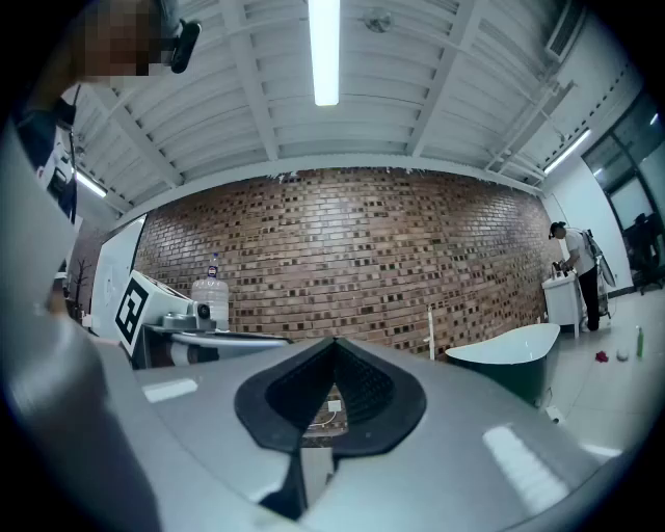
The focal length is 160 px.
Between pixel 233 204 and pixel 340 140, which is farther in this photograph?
pixel 340 140

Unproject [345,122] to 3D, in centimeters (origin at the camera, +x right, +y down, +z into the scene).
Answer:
(10.4, -151.5, 134.2)

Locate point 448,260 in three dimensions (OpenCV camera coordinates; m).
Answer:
(0.983, -0.029, 1.201)

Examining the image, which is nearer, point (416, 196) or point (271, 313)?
point (271, 313)

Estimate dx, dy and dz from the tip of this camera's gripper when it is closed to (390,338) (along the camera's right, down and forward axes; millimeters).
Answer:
(397, 483, 925)

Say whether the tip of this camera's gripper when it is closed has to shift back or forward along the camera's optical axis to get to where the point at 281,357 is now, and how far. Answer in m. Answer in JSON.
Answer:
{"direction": "back", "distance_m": 0.034}

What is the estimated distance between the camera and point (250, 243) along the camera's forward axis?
1.23m

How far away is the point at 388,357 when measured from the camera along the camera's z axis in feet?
0.24

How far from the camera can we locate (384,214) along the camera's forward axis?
1.31m

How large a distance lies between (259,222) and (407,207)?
135.6 cm

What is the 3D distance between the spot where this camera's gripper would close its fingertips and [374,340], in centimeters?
108.1

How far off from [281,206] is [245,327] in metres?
1.06

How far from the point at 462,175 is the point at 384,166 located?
1115 mm

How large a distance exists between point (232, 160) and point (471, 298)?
3.02 metres

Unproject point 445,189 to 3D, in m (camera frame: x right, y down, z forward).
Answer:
(1.207, -0.817, 1.433)

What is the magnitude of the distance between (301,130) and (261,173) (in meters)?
0.65

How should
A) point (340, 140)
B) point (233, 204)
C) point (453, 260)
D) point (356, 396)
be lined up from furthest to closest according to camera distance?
1. point (340, 140)
2. point (233, 204)
3. point (453, 260)
4. point (356, 396)

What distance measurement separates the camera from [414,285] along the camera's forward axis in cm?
114.1

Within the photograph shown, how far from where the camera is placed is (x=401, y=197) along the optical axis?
1.37 m

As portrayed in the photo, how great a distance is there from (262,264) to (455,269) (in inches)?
64.12

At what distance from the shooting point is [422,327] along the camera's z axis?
1.05 m

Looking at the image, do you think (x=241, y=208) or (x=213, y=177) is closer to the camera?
(x=241, y=208)

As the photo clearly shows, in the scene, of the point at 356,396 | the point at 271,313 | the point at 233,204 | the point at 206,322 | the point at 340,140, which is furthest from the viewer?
the point at 340,140

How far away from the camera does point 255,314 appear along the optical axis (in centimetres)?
106.7

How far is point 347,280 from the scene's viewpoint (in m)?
1.15

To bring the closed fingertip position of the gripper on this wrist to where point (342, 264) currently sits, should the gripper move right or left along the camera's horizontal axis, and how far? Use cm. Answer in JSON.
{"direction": "right", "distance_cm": 5.7}

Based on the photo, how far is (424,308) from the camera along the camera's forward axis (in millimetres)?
1091
